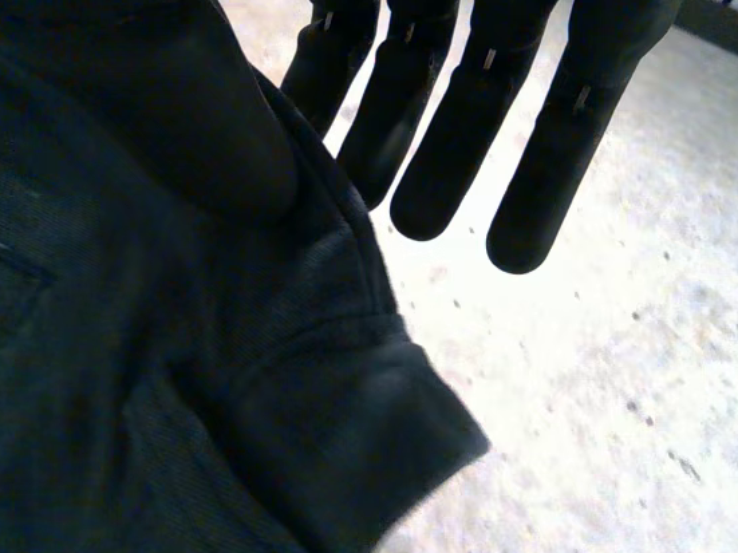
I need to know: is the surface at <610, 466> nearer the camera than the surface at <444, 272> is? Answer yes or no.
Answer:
yes
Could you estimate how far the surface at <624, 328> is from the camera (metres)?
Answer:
0.655
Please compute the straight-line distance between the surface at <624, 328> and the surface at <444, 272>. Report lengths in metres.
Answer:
0.233
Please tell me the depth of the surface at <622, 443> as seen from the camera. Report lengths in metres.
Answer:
0.564
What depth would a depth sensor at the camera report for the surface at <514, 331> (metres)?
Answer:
0.617
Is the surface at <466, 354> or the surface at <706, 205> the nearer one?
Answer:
surface at <466, 354>
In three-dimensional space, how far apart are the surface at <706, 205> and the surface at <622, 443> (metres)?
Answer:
0.471
